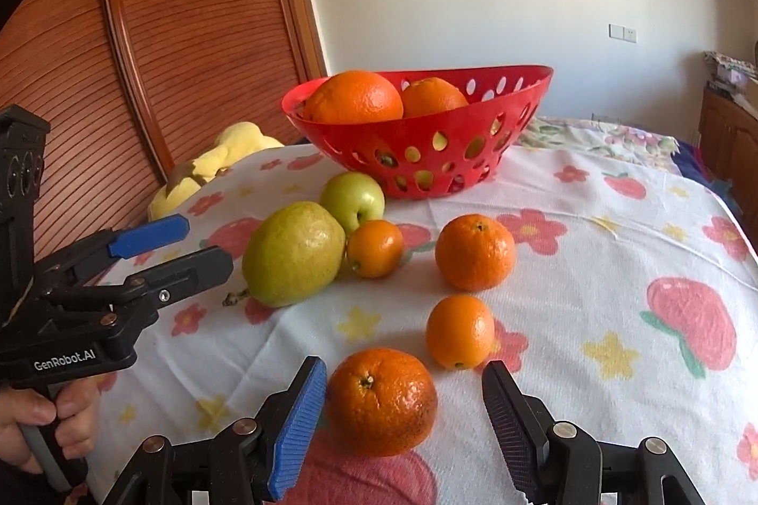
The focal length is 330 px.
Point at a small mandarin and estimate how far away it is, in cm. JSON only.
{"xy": [374, 248], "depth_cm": 19.6}
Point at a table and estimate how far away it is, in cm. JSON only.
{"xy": [599, 267], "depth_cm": 19.2}
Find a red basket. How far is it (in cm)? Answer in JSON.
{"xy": [413, 139], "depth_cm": 19.7}
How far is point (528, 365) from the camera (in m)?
0.152
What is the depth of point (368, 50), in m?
1.790
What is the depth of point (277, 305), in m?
0.189
